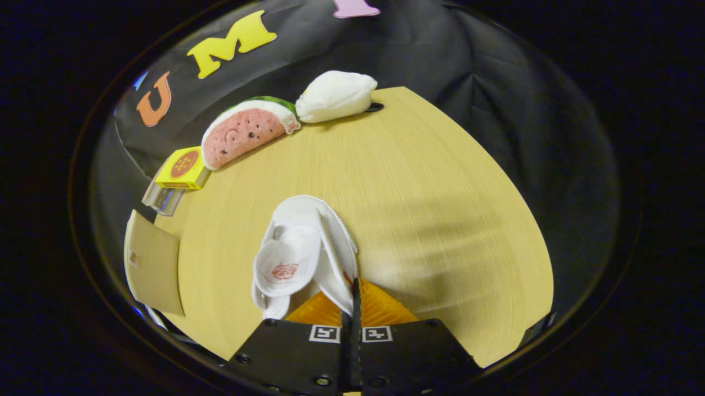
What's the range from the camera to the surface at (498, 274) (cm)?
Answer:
12.4 cm
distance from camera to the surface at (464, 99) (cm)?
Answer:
61.1 cm
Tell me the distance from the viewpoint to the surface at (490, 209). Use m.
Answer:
0.171 m
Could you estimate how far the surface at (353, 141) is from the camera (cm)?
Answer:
31.8 cm
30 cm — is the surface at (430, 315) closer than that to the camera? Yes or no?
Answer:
yes
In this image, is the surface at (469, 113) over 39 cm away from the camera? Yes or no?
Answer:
yes
